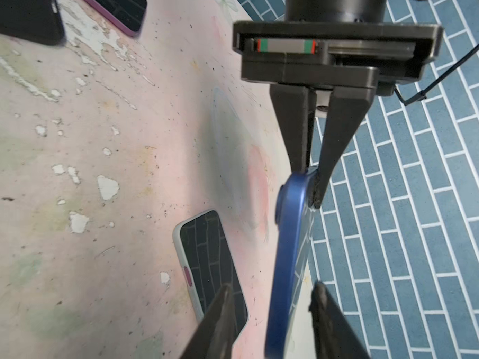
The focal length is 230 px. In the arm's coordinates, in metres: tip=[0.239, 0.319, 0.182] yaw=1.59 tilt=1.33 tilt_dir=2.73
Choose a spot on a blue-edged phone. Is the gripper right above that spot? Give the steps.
Blue-edged phone: pixel (295, 209)
Going straight down, the gripper lands at: (267, 295)
Gap right in the image ≈ -0.015 m (measured in the arm's xy plane; from this camera angle, the point appears right of the landing spot)
Gap up in the image ≈ 0.023 m
Image right, in the arm's axes = (cos(yaw), sin(yaw)) = (cos(1.59), sin(1.59)) = (-0.019, 1.000)
Image up, in the arm's axes = (-sin(yaw), cos(yaw)) = (-1.000, -0.019)
Move = gap right · image right + gap up · image up = -0.015 · (-0.019, 1.000) + 0.023 · (-1.000, -0.019) = (-0.023, -0.015) m
New position = tip + move = (0.239, 0.319) + (-0.023, -0.015) = (0.216, 0.304) m
Length of the move = √((-0.023)² + (-0.015)²) = 0.027 m
Lined up (within 0.02 m)? 0.027 ≥ 0.02, so no
